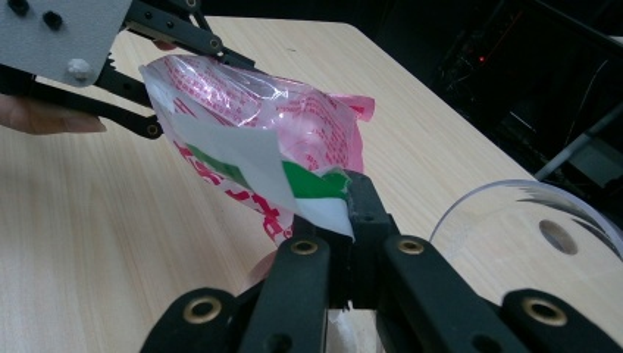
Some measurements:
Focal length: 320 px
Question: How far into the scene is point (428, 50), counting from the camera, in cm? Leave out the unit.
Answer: 152.6

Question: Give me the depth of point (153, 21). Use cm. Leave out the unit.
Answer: 15.3

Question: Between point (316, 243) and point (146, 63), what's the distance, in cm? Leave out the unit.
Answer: 40.2

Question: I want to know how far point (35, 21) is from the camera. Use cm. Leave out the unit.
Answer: 8.6

